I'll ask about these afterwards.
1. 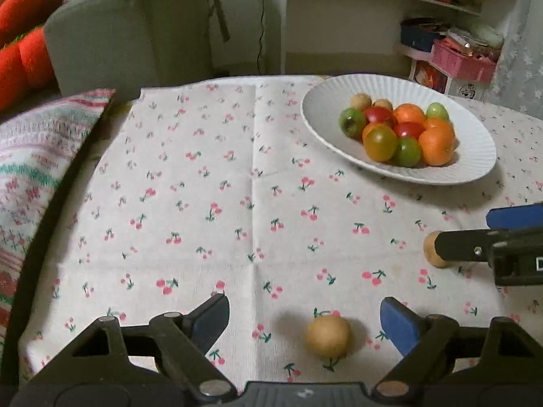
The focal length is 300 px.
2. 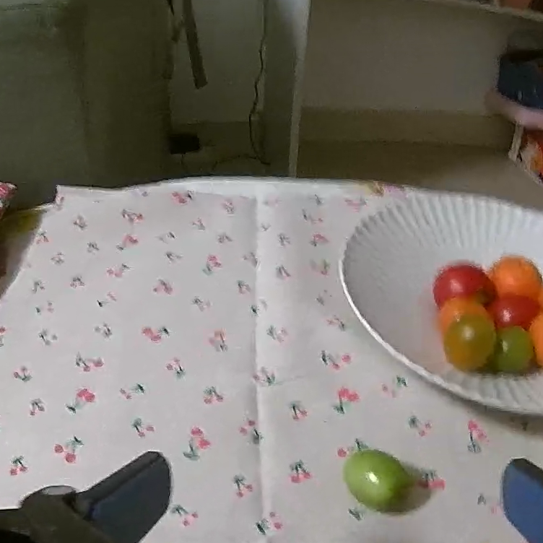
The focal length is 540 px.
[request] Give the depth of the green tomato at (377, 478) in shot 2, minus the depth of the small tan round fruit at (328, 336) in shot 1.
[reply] 79 millimetres
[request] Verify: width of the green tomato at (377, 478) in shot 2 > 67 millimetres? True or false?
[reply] false
